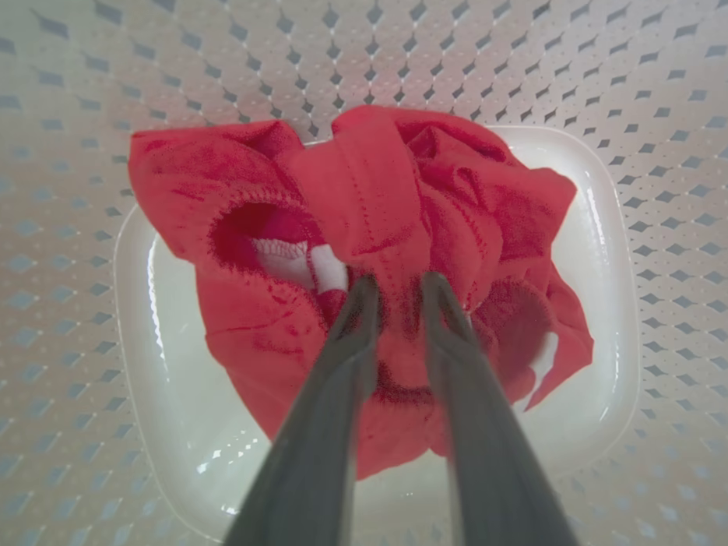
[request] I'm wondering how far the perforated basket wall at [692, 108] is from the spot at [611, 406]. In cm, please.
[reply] 15.9
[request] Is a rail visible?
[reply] nope
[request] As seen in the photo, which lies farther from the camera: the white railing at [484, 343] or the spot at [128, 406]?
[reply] not visible
